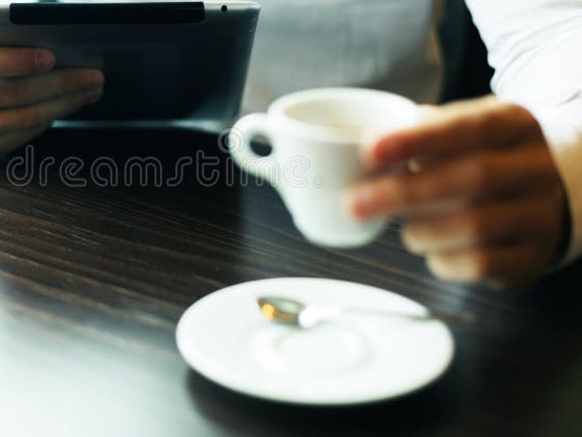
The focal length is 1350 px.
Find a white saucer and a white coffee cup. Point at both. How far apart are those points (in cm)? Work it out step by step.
White saucer: pixel (317, 349), depth ≈ 65.3 cm
White coffee cup: pixel (320, 153), depth ≈ 62.9 cm
Difference across the image ≈ 9.5 cm
Depth difference = 65.3 − 62.9 = 2.4 cm
Straight-line distance = √(difference across the image² + depth difference²) = √(9.5² + 2.4²) = 9.8 cm
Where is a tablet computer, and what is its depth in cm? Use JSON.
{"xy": [136, 53], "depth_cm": 90.1}
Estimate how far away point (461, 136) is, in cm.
65.0
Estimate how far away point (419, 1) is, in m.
1.167
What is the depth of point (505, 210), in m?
0.665
